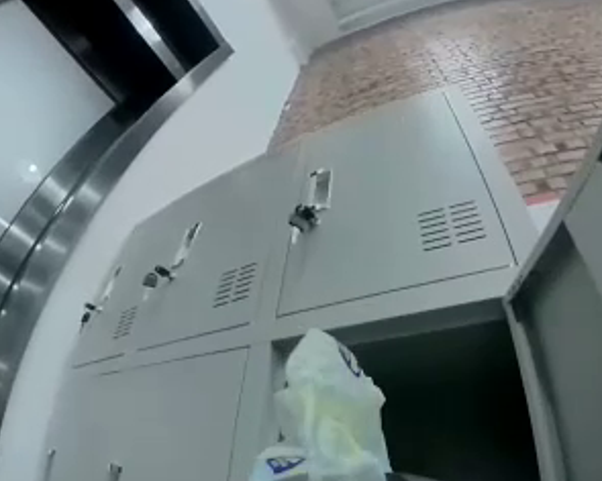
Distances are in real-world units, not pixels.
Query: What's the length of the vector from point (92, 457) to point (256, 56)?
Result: About 245.9cm
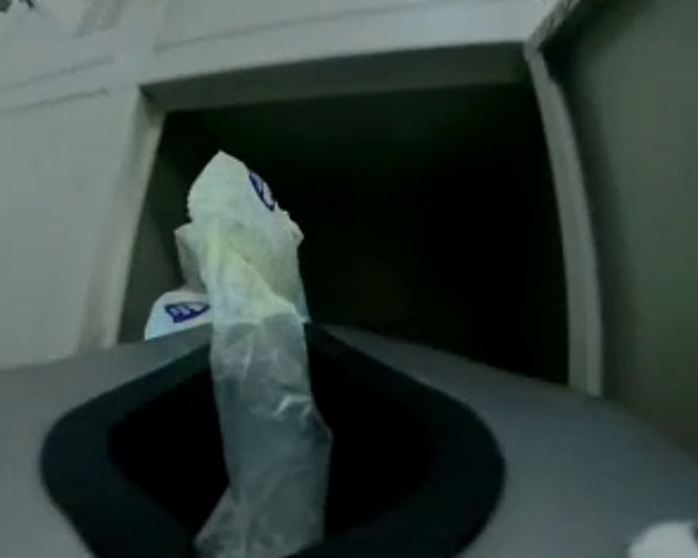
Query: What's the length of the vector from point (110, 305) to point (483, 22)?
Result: About 26.5cm
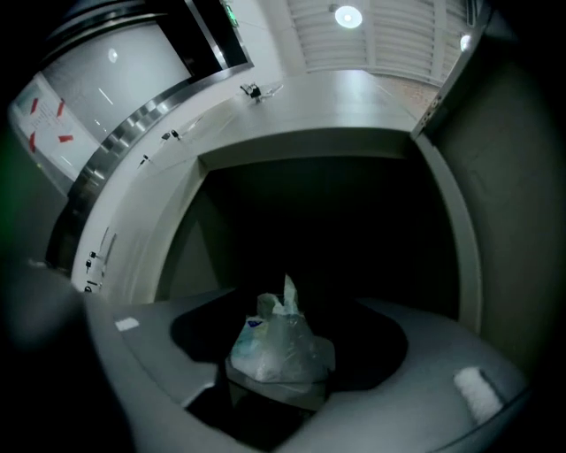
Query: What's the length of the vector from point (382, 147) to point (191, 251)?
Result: About 23.8cm
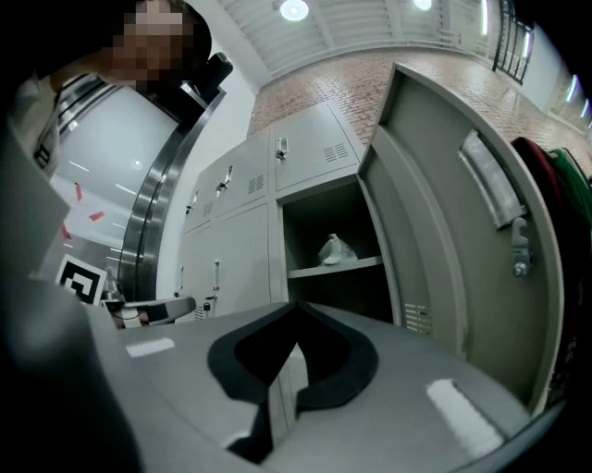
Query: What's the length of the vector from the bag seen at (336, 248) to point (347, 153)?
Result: About 27.1cm
